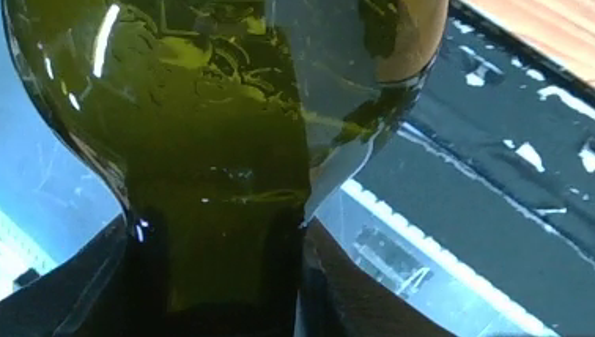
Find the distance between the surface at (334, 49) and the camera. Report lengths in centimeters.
roughly 9.0 centimeters
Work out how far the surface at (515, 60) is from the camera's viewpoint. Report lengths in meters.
roughly 0.308 meters
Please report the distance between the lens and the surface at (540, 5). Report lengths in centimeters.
roughly 28.9 centimeters
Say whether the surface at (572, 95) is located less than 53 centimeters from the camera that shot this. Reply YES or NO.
YES
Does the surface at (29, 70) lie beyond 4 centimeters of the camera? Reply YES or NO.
YES
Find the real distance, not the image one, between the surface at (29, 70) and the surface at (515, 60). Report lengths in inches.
roughly 10.0 inches
